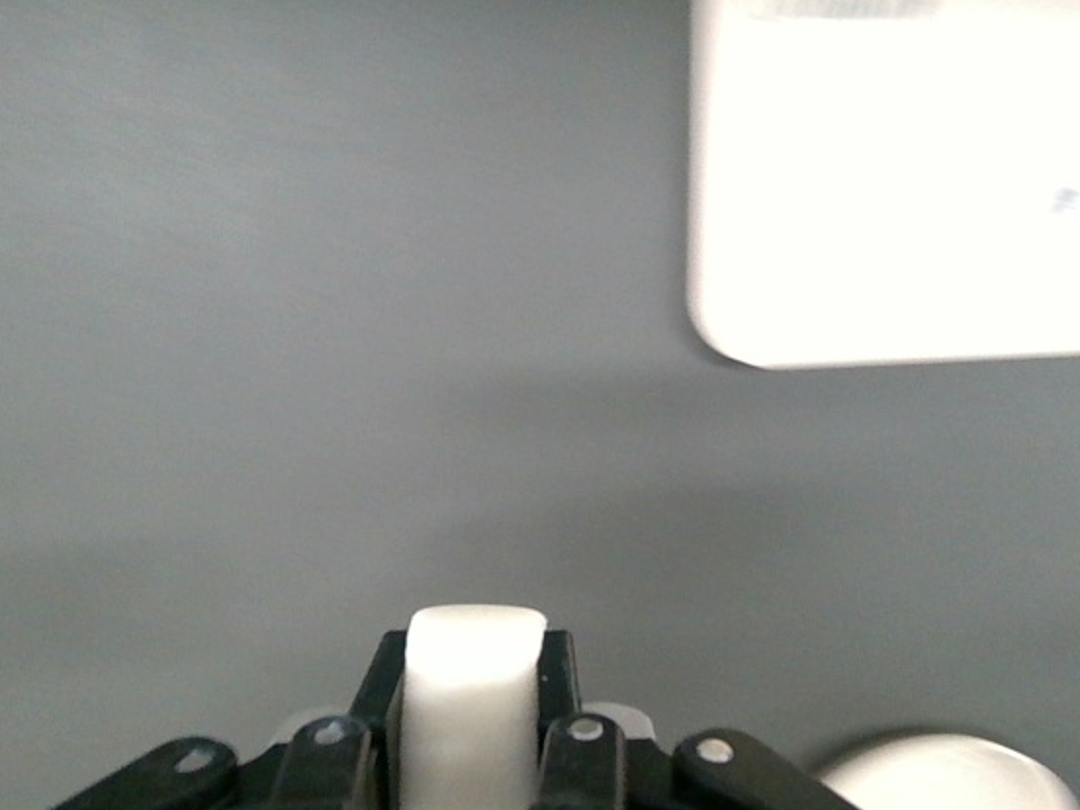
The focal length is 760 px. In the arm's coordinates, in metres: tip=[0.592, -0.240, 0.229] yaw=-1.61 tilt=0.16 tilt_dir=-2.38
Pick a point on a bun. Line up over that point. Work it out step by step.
Bun: pixel (476, 695)
Spot straight below the gripper: (478, 707)
Offset right in the image: about -0.001 m
Offset up in the image: about 0.021 m
Image right, in the arm's axes = (cos(yaw), sin(yaw)) = (cos(-1.61), sin(-1.61)) = (-0.039, -0.999)
Image up, in the arm's axes = (-sin(yaw), cos(yaw)) = (0.999, -0.039)
Move = offset right * image right + offset up * image up = -0.001 * (-0.039, -0.999) + 0.021 * (0.999, -0.039) = (0.021, 0.000) m
Goal = tip + move = (0.592, -0.240) + (0.021, 0.000) = (0.613, -0.240) m
Length of the move = sqrt(0.021^2 + 0.000^2) = 0.021 m
Already lined up (within 0.02 m)? 0.021 >= 0.02, so no
